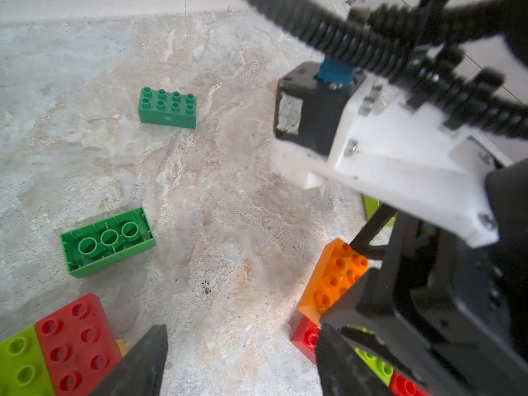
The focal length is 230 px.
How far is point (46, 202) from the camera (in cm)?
20.1
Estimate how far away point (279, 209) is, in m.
0.253
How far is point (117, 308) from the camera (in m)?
0.179
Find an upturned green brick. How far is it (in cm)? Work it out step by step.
Pixel: (107, 242)
Opposite edges: (98, 221), (114, 262)
Span in pixels = sqrt((114 - 98)^2 + (262 - 221)^2) = 44 px
Real span: about 3.6 cm
Depth = focal length * real span / span in pixels = 230 * 3.6 / 44 = 18.8 cm
